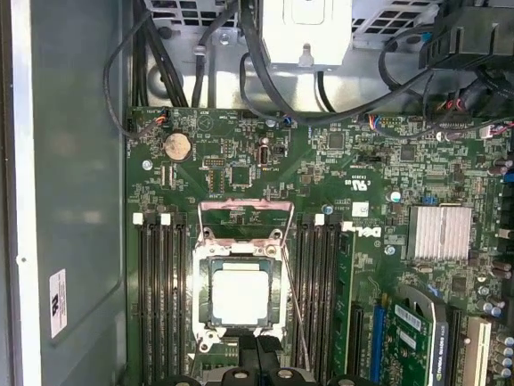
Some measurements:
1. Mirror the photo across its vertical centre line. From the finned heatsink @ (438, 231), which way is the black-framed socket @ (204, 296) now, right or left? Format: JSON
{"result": "right"}
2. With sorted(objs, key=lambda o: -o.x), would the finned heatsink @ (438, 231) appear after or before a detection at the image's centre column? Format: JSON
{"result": "before"}
